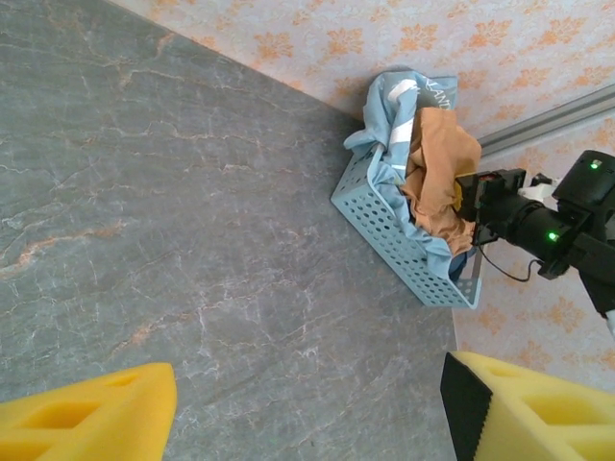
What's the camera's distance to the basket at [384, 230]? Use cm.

53.7 cm

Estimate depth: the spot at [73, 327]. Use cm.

31.0 cm

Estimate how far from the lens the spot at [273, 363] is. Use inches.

16.8 in

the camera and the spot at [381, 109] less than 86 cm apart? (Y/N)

Y

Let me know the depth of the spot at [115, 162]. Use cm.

36.2 cm

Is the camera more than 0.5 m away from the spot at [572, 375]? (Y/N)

Y

